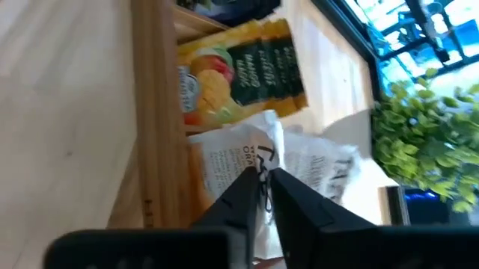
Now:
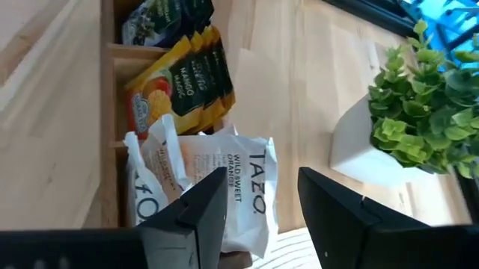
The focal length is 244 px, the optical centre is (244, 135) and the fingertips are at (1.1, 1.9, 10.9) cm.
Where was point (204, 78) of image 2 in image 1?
[273, 73]
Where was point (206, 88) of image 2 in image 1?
[274, 84]
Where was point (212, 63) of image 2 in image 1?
[283, 60]
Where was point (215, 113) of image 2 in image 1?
[283, 111]
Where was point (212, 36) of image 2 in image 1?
[283, 30]
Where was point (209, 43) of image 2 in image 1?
[279, 37]
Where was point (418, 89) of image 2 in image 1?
[422, 121]
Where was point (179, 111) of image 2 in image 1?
[239, 100]
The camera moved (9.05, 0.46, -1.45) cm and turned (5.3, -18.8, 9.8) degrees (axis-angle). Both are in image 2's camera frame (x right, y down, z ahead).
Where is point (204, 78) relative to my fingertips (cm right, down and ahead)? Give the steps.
Same point in image 1: (273, 73)
Lens distortion: small
With the camera's turn undone = (273, 73) rotated by (-5.3, 18.8, -9.8) degrees = (348, 81)
Disparity in x = 348 - 204 = 144 px
Pixels from centre = 348 - 244 = 104 px
Depth = (focal length * move right - pixels from centre * move ahead) / disparity = (244 * 9.05 - 104 * (-1.45)) / 144 = (2208.2 - (-150.8)) / 144 = 2359 / 144 = 16.4 cm
Right of the camera = (x - centre x) * depth / focal length = (204 - 244) * 16.4 / 244 = -2.7 cm
Down from the camera = (y - centre y) * depth / focal length = (78 - 135) * 16.4 / 244 = -3.8 cm
From the fingertips = (right, down, depth) - fingertips = (-2.7, -3.8, 16.4) - (1.1, 1.9, 10.9) = (-3.8, -5.7, 5.5) cm
Is that point where the fingertips would close? no
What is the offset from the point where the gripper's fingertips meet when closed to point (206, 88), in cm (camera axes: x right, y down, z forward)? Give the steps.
Same point in image 1: (274, 84)
Lens distortion: small
With the camera's turn undone = (274, 84) rotated by (-5.3, 18.8, -9.8) degrees = (352, 92)
Disparity in x = 352 - 206 = 146 px
Pixels from centre = 352 - 244 = 108 px
Depth = (focal length * move right - pixels from centre * move ahead) / disparity = (244 * 9.05 - 108 * (-1.45)) / 146 = (2208.2 - (-156.6)) / 146 = 2364.8 / 146 = 16.2 cm
Right of the camera = (x - centre x) * depth / focal length = (206 - 244) * 16.2 / 244 = -2.5 cm
Down from the camera = (y - centre y) * depth / focal length = (88 - 135) * 16.2 / 244 = -3.1 cm
From the fingertips = (right, down, depth) - fingertips = (-2.5, -3.1, 16.2) - (1.1, 1.9, 10.9) = (-3.6, -5.0, 5.3) cm
Is that point where the fingertips would close? no
